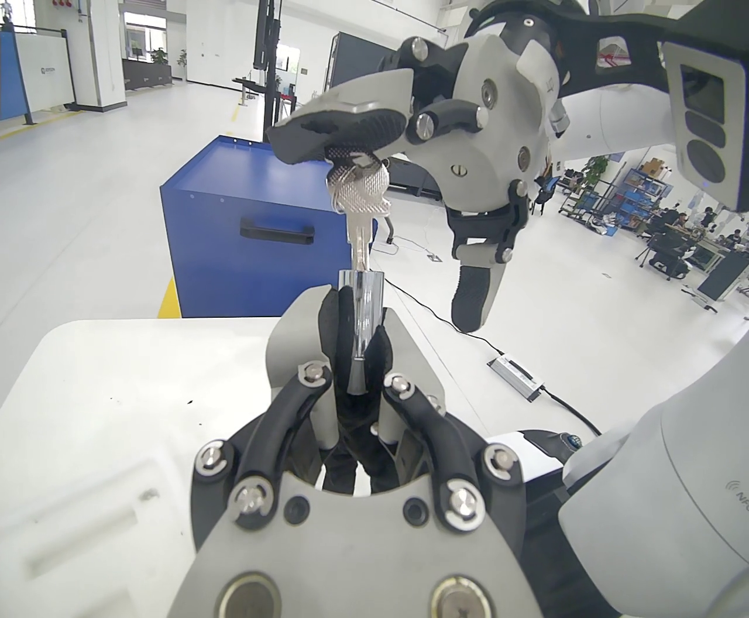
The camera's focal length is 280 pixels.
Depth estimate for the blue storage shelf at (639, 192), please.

502cm.

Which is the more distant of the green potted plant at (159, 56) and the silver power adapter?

The green potted plant.

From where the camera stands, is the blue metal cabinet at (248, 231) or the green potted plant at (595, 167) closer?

The blue metal cabinet.

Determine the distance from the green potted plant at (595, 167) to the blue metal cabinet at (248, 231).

769cm.

